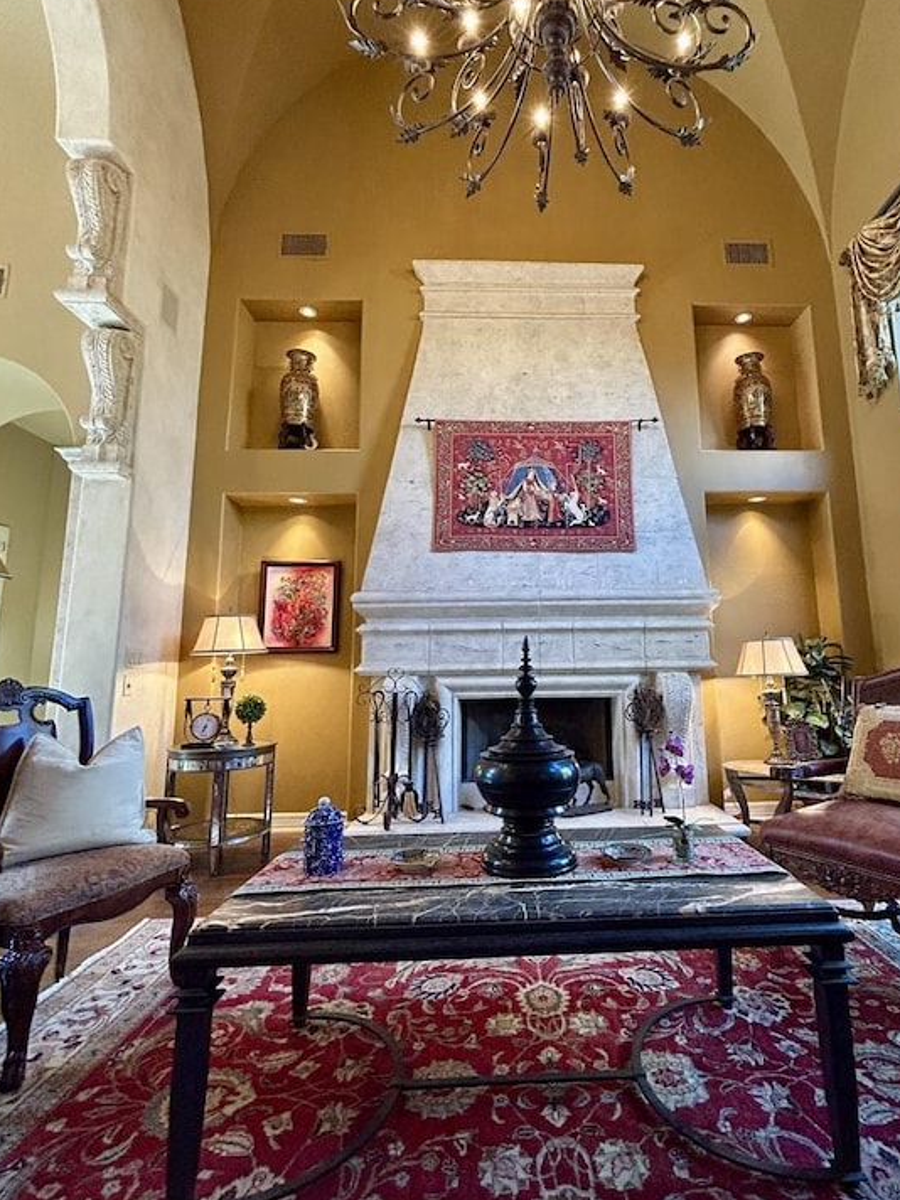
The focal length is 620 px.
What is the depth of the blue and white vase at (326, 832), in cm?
167.0
